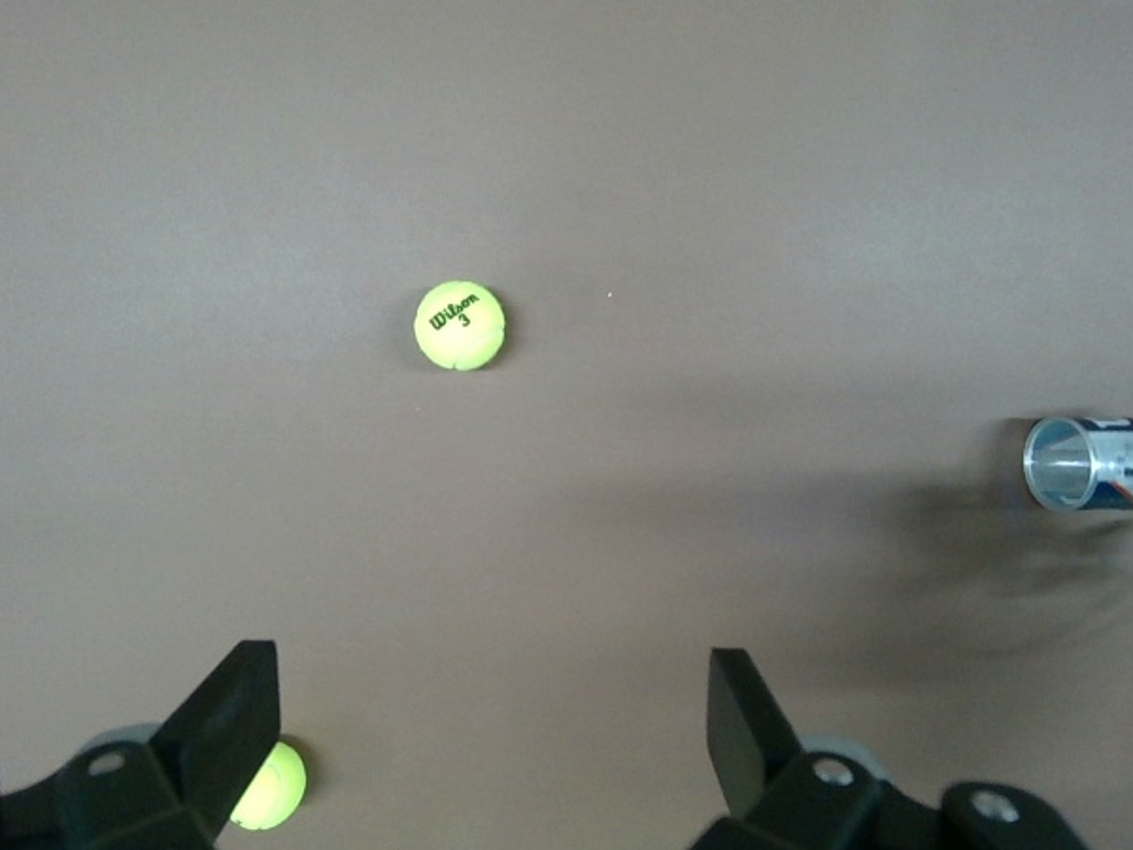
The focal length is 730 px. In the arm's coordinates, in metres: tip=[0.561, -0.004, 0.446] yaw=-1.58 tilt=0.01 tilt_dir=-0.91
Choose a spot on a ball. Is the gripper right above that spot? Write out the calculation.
Ball: pixel (461, 318)
Where the gripper would land: (524, 443)
Error right in the picture ≈ -0.043 m
Error up in the picture ≈ 0.102 m
Picture right, in the arm's axes = (cos(yaw), sin(yaw)) = (cos(-1.58), sin(-1.58)) = (-0.009, -1.000)
Picture up, in the arm's axes = (-sin(yaw), cos(yaw)) = (1.000, -0.009)
Move = error right × picture right + error up × picture up = -0.043 × (-0.009, -1.000) + 0.102 × (1.000, -0.009) = (0.102, 0.042) m
Goal = tip + move = (0.561, -0.004) + (0.102, 0.042) = (0.663, 0.038) m
Distance to move = √(0.102² + 0.042²) = 0.110 m
Lined up (within 0.02 m)? 0.110 ≥ 0.02, so no
